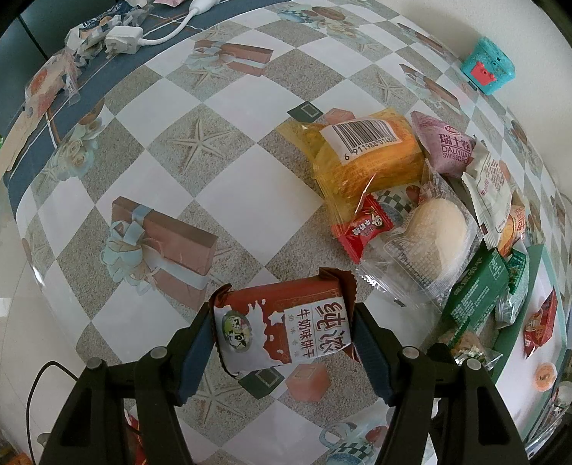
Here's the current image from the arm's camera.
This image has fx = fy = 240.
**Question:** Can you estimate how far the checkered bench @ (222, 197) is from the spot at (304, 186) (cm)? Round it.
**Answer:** 6 cm.

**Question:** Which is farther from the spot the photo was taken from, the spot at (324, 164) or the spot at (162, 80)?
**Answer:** The spot at (162, 80).

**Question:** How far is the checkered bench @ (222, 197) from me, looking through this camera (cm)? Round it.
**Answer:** 15 cm.

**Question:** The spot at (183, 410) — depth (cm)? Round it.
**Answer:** 12 cm.

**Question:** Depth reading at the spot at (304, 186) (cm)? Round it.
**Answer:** 16 cm.

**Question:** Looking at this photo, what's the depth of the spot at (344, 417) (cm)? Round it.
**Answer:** 13 cm.

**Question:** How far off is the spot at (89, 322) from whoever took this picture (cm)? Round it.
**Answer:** 12 cm.

